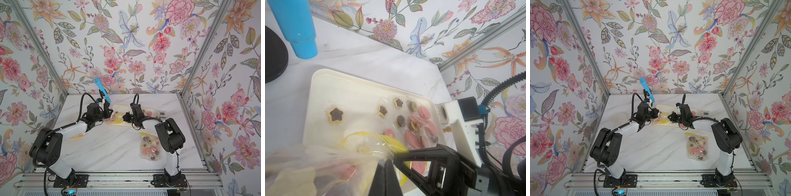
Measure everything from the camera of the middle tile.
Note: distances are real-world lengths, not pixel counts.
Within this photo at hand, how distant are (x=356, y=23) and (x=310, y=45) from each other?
287mm

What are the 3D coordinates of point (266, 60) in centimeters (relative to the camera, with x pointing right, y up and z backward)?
(-19.8, 5.4, -17.0)

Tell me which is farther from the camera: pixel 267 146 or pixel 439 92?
pixel 439 92

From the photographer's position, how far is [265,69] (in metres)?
0.166

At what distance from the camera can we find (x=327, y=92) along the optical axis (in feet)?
0.721

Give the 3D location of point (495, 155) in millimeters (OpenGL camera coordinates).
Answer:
(456, -246, -595)

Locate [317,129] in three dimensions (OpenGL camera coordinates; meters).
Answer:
(-0.128, -0.048, -0.187)

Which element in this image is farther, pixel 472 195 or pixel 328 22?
pixel 328 22

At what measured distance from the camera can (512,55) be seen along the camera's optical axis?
1.877ft

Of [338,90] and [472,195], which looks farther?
[338,90]

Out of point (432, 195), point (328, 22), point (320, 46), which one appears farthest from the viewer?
point (328, 22)

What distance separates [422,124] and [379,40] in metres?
0.319

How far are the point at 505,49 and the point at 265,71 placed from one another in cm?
82.5

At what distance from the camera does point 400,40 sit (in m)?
0.483

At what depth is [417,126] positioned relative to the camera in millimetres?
343

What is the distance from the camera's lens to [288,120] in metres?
0.170

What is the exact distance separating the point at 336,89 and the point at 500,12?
2.224ft

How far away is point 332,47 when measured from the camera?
0.277 m

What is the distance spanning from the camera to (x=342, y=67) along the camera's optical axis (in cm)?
27.5

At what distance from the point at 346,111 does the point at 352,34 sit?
0.737ft

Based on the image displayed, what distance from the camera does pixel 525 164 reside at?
0.159 metres

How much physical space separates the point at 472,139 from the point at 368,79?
0.246m

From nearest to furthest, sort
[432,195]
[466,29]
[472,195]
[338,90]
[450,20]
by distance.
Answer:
[472,195], [432,195], [338,90], [450,20], [466,29]
